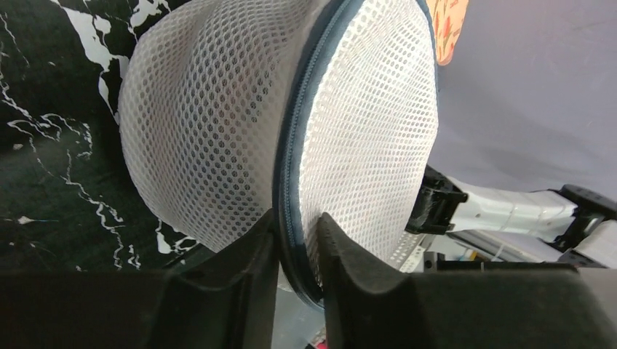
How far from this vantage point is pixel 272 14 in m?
0.130

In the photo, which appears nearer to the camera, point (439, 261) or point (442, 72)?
point (439, 261)

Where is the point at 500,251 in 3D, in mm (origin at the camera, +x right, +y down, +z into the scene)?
(360, 135, 567)

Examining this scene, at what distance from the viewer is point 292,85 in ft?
0.342

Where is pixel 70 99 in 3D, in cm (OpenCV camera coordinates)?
(-12.1, -4.1, 16.2)

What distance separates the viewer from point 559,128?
528 millimetres

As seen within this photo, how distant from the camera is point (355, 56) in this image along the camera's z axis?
11.9cm

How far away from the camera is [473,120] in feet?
2.021

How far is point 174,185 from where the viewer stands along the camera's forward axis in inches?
6.32

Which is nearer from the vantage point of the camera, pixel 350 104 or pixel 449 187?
pixel 350 104

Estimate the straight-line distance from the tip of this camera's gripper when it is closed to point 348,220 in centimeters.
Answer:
2.4

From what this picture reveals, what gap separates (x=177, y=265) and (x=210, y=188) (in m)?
0.165

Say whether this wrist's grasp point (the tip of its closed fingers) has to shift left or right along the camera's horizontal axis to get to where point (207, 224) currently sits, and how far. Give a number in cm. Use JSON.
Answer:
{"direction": "left", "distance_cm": 4.7}

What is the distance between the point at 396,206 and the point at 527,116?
1.687 feet

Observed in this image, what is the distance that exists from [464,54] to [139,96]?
590 millimetres

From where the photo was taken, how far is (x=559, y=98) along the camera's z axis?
50.9cm

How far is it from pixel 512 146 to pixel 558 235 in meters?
0.200

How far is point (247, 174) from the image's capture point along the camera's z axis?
0.442 ft

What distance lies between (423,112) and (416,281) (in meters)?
0.162

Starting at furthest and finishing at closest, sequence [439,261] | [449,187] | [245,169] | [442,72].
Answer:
[442,72], [449,187], [439,261], [245,169]

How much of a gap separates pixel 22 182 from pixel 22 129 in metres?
0.029

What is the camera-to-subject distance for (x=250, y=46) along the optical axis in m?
0.126

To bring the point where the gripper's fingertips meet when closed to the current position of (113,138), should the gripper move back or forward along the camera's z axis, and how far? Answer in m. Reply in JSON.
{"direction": "forward", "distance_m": 0.038}

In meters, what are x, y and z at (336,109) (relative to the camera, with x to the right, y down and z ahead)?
(0.013, -0.026, 0.122)

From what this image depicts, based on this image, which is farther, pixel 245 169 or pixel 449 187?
pixel 449 187

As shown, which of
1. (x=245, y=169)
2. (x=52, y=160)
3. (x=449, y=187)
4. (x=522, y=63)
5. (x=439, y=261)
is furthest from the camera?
(x=522, y=63)

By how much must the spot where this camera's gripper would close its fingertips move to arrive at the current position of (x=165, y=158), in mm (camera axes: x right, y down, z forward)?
(-66, -27, 7)
